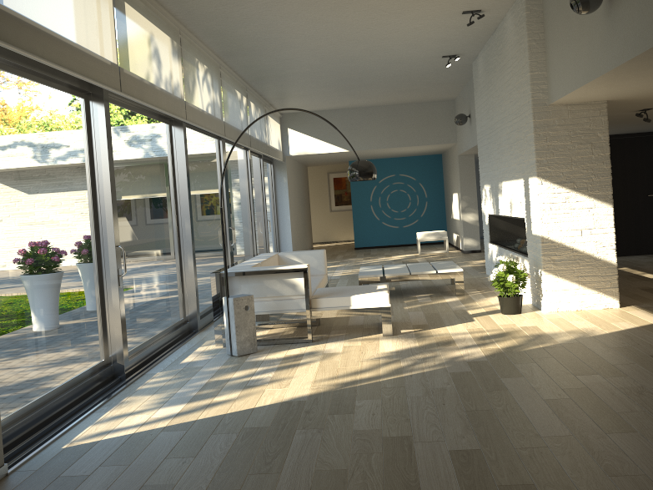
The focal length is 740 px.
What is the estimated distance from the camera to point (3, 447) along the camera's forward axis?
387 centimetres

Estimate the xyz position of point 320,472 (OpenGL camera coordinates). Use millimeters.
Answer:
(-26, -995, -3272)

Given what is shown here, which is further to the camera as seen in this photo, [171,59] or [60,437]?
[171,59]

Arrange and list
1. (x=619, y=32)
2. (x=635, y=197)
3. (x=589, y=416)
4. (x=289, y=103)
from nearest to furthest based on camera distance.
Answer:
(x=589, y=416) → (x=619, y=32) → (x=635, y=197) → (x=289, y=103)

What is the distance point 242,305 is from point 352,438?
2458mm

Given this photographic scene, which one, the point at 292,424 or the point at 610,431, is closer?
the point at 610,431

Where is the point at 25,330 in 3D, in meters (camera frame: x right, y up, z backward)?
(-1.73, -0.49, -4.26)

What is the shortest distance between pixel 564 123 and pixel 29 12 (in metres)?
4.85

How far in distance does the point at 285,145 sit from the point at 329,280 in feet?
14.4

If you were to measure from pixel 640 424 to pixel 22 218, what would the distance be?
351 cm

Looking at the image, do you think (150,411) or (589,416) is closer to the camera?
(589,416)

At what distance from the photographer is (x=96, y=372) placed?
206 inches

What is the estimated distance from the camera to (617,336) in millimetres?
5700

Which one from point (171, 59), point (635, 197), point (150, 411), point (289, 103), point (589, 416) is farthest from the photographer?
point (289, 103)

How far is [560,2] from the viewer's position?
245 inches

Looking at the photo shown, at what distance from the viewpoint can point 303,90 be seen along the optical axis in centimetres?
1200

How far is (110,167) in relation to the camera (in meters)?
5.40

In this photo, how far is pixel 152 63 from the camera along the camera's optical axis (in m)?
6.21

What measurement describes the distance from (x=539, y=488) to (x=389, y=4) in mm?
5283

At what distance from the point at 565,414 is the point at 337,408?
4.07 ft

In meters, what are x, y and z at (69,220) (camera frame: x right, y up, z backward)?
(-1.72, 0.16, -4.95)

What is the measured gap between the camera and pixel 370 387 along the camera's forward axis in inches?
184

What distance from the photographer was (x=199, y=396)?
15.7 feet
